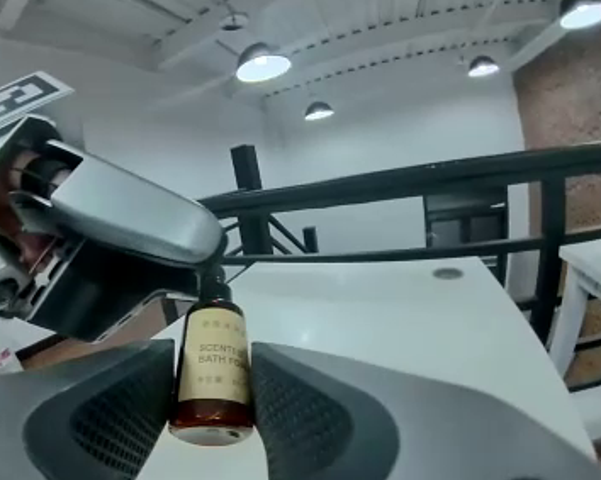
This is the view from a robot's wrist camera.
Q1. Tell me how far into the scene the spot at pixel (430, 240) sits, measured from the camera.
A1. 580.2 cm

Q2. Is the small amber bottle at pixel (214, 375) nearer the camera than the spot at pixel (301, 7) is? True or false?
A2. true

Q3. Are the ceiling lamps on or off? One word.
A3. On

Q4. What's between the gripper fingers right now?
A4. A brown bottle with a cream label

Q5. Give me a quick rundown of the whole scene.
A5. Two gripper fingers are around a brown bottle with a cream label, above a white table. Another grey and black robotic part reaches in from the left to the top of the bottle. Behind the table there's a black railing, white walls and dome-shaped ceiling lamps.

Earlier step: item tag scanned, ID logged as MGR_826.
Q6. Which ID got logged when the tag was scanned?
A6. MGR_826

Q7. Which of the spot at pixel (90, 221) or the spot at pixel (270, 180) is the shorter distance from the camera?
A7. the spot at pixel (90, 221)

